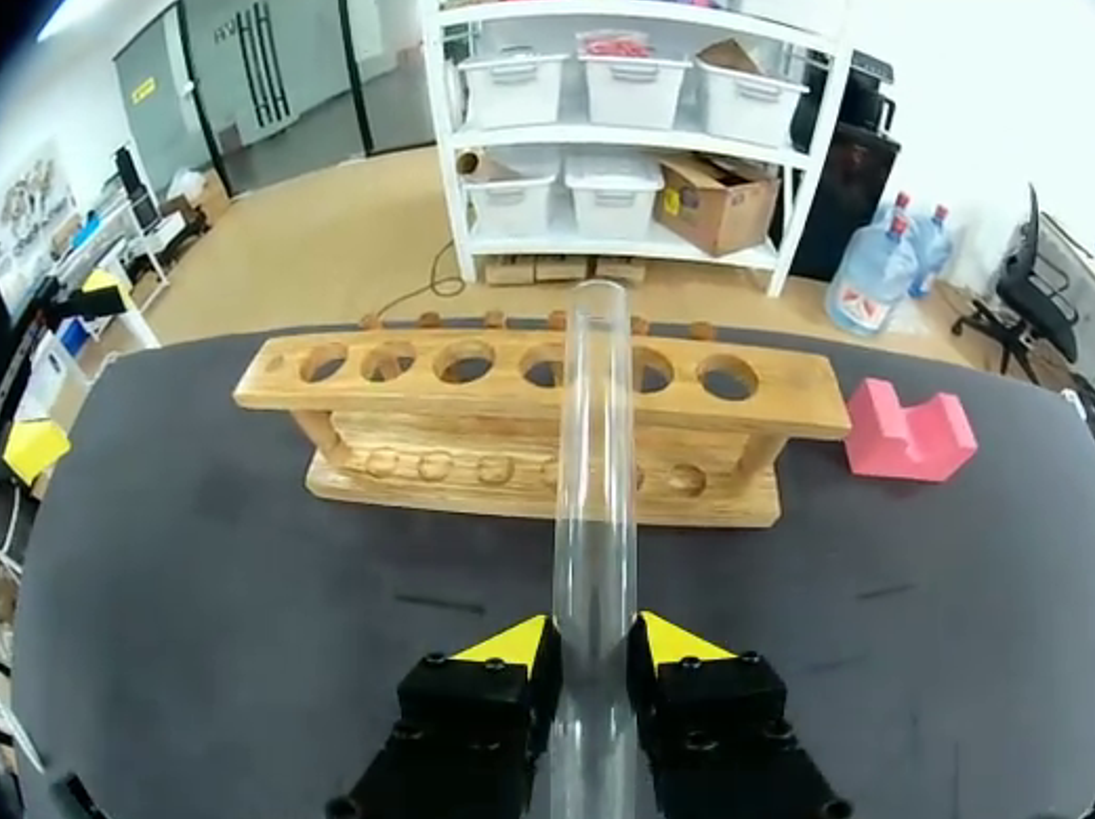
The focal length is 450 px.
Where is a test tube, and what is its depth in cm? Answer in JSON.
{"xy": [591, 750], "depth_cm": 9.1}
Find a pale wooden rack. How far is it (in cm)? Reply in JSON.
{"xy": [410, 439], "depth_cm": 20.6}
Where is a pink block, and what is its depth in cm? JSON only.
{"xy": [923, 442], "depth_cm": 21.7}
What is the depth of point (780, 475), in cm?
22.5
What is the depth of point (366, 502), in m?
0.20
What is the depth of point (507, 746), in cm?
6.3
